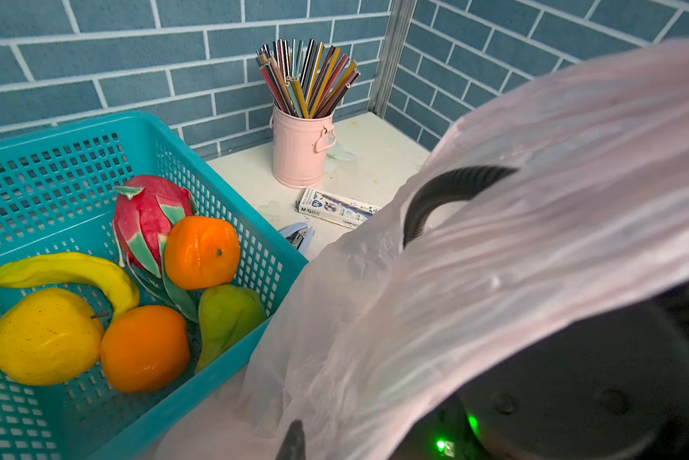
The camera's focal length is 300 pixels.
The remaining forward travel before the fingers are even with the basket at (8, 201) is 276 millimetres.
From the end effector fingertips to the orange at (145, 355) it is 228 millimetres.
Pointing the fingers straight at the pink pencil cup calls for a shift of 24 millimetres to the left and 34 millimetres up.
To reach the green fruit at (232, 313), the hand has to go left.
I need to move sideways to line up with the banana, and the move is 272 millimetres to the left.
